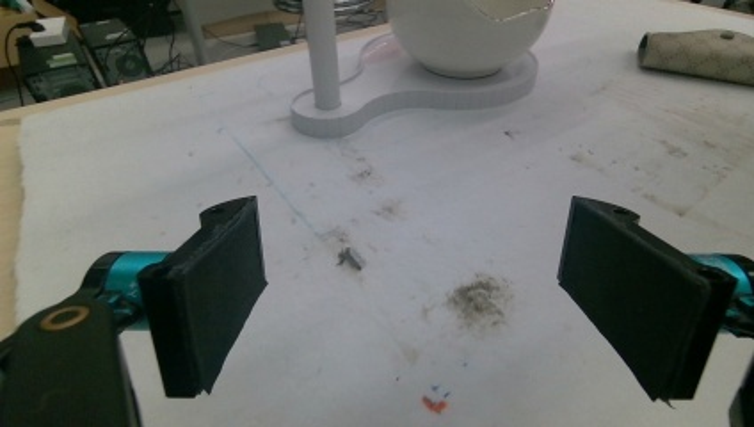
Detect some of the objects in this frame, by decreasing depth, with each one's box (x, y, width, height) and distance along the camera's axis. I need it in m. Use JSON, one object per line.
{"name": "black computer tower", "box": [80, 20, 73, 65], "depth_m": 1.350}
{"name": "white power adapter", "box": [28, 18, 41, 30], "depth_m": 1.260}
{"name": "black computer tower", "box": [18, 34, 82, 67], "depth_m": 1.127}
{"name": "white plastic stand", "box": [292, 34, 245, 105], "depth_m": 0.336}
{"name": "white ceramic bowl", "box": [388, 0, 165, 78], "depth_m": 0.293}
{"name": "small gray debris piece", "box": [338, 247, 28, 23], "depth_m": 0.202}

